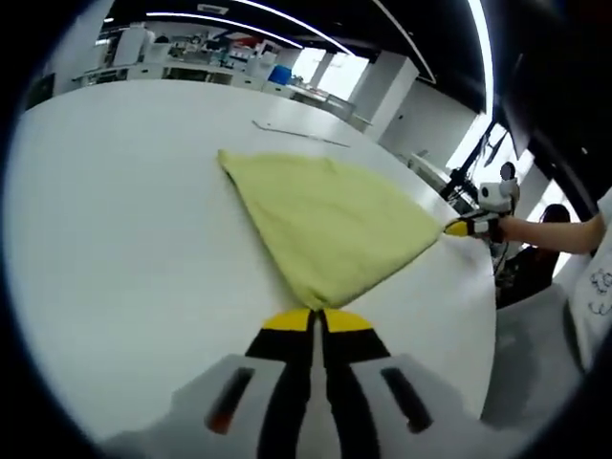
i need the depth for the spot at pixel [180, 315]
approx. 8.8 cm
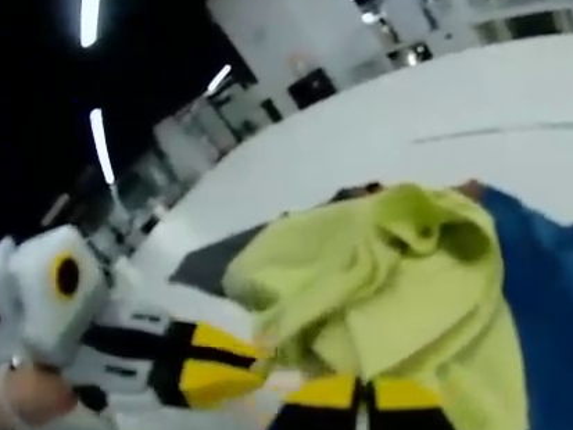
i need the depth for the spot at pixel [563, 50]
approx. 31.9 cm
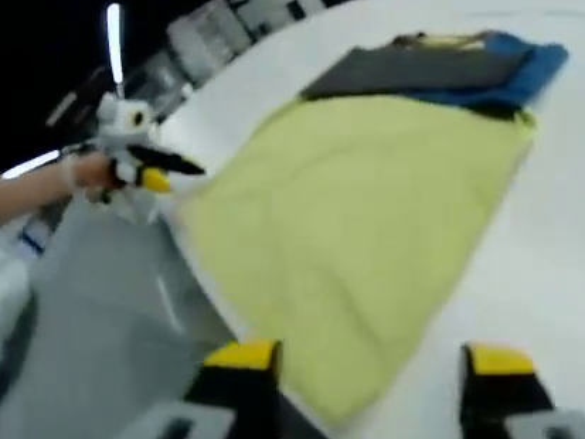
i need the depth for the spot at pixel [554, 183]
approx. 12.9 cm
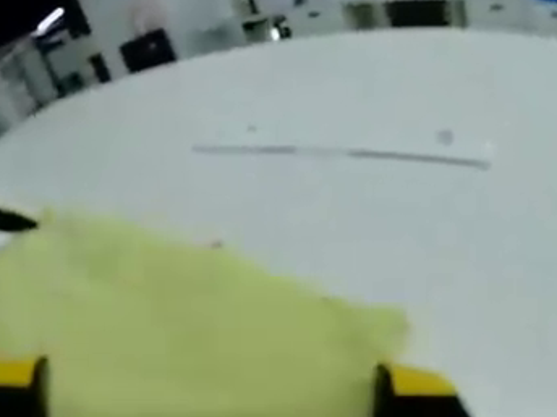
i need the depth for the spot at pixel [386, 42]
approx. 60.4 cm
